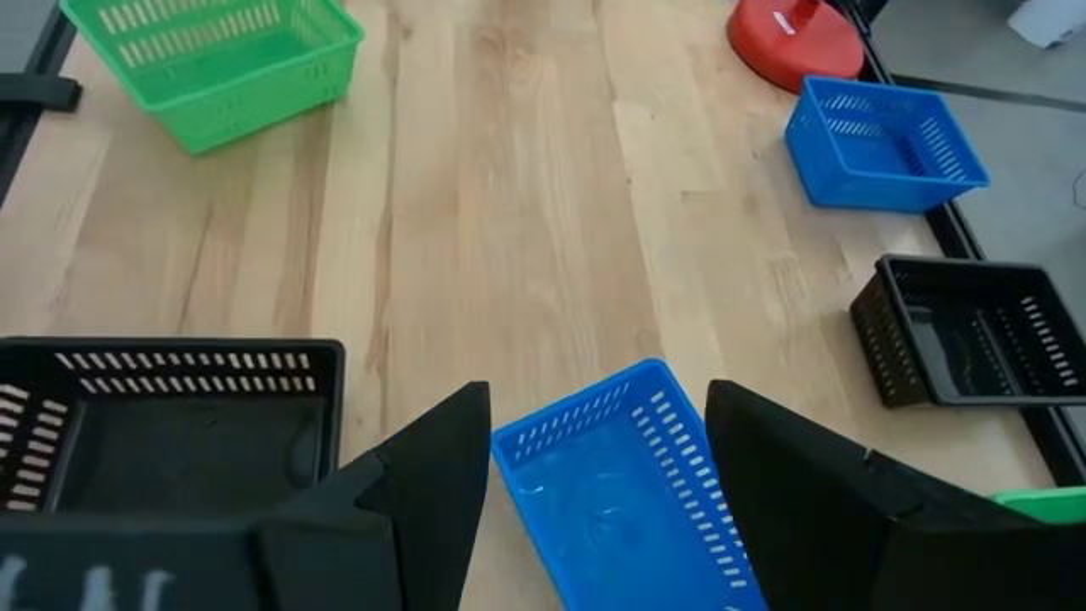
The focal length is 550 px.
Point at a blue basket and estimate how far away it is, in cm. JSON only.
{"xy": [884, 158], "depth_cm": 53.1}
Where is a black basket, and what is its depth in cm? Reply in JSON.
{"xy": [971, 338], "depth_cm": 44.7}
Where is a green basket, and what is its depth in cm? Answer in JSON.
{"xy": [224, 65], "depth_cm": 41.9}
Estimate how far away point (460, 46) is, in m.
0.48
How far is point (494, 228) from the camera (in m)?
0.40
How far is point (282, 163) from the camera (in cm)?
39.0
